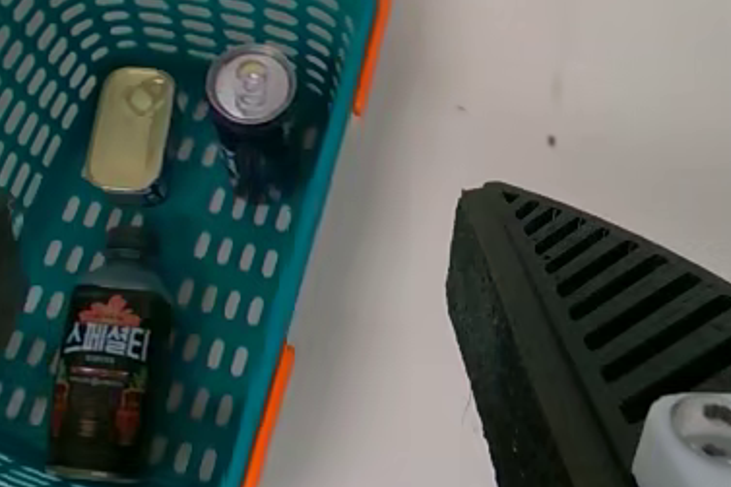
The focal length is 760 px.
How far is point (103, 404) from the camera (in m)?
0.47
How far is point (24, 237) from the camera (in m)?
0.57
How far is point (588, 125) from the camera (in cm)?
46.3
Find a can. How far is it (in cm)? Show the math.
Location: (251, 84)
Edges: (214, 123), (291, 123)
Size in pixels = 291 - 214 = 77 px
Real size ~ 4.8 cm
Depth = focal length * real size / size in pixels = 760 * 4.8 / 77 = 47.4 cm
